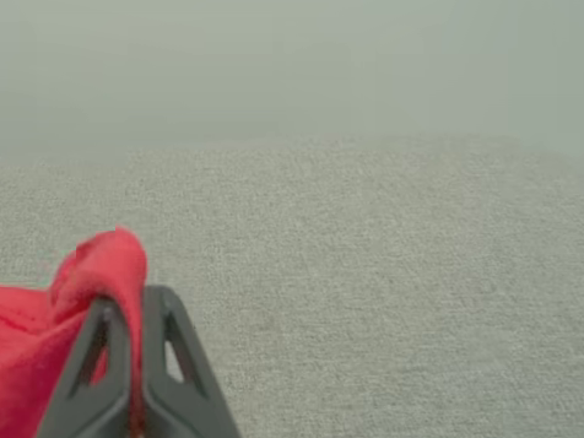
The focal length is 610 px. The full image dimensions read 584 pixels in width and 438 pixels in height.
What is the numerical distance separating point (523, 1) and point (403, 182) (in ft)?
1.612

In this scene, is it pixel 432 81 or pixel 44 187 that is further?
pixel 432 81

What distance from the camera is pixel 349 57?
812 mm

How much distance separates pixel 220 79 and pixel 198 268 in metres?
0.495

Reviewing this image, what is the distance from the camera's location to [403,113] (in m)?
0.872

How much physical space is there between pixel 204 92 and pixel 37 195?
42.9 cm

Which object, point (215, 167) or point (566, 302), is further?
point (215, 167)

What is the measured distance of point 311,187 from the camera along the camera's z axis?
16.82 inches

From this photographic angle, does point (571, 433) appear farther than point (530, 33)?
No

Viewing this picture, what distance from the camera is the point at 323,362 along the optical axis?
0.932 ft

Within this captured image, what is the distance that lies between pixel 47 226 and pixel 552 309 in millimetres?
274

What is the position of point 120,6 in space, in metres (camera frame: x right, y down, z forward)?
(-0.197, -0.252, 0.705)

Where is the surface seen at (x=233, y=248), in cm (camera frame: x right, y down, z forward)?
(-3.3, 1.7, 35.1)

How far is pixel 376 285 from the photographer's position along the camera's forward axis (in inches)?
13.29

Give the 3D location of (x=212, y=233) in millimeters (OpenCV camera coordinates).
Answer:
(-46, 9, 363)

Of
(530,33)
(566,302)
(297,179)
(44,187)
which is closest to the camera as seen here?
(566,302)

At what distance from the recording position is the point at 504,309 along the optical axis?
0.333 metres

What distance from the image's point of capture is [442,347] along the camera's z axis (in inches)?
11.97

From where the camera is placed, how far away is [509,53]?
86.6 cm

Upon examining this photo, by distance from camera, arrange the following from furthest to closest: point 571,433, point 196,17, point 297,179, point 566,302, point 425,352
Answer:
point 196,17, point 297,179, point 566,302, point 425,352, point 571,433

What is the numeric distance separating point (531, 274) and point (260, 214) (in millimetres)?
146

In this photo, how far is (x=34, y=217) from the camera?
0.360 meters

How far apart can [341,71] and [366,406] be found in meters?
0.612
